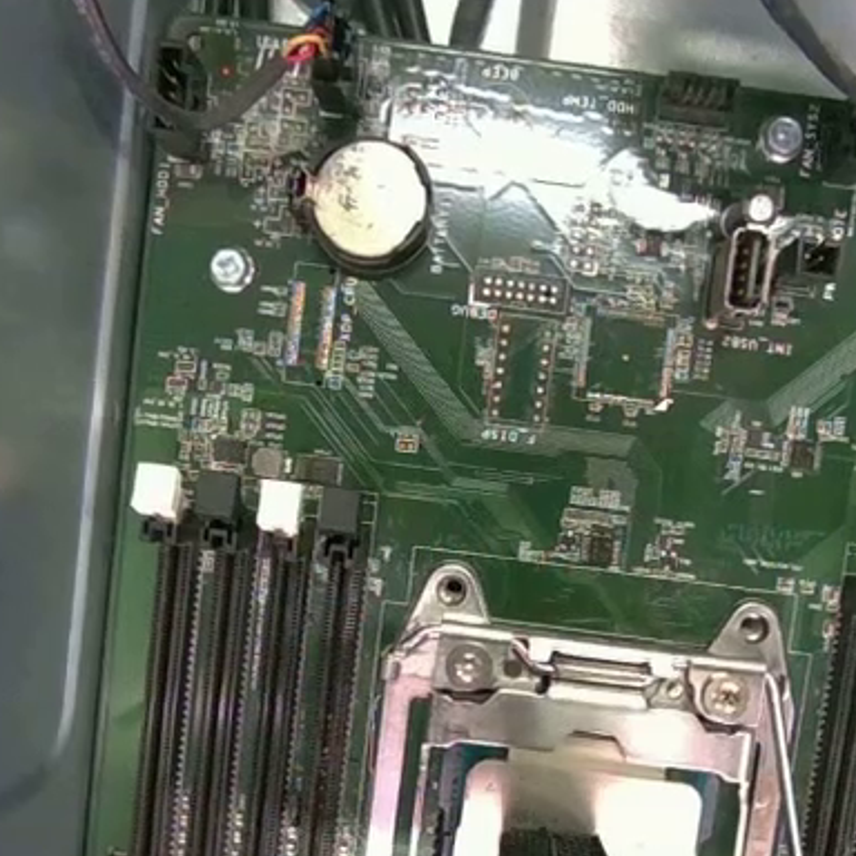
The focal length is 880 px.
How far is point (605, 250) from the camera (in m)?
0.161
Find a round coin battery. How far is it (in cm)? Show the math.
Pixel: (366, 199)
Edges: (348, 143), (381, 275)
Size in pixels = √((381 − 348)² + (275 − 143)²) = 136 px
Actual size ≈ 2.3 cm
Depth = focal length × actual size ÷ size in pixels = 880 × 2.3 ÷ 136 = 14.9 cm
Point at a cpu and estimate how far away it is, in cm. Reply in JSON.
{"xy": [656, 821], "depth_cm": 15.9}
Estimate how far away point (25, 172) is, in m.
0.125
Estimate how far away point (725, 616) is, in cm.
16.5
